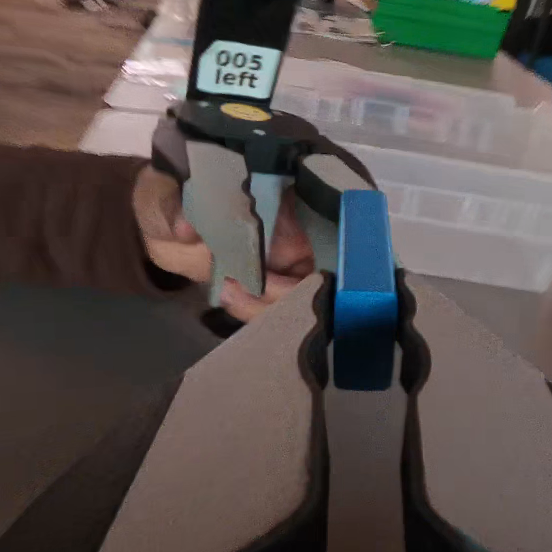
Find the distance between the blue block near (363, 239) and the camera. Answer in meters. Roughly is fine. About 0.14m.
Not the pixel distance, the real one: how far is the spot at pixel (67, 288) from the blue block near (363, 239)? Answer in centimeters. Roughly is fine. Just about 30cm.
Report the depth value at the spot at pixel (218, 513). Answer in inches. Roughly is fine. Estimated at 3in.
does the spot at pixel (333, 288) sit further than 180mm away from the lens no
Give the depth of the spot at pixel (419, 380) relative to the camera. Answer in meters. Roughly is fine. It's about 0.10m away.
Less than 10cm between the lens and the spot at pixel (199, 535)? yes
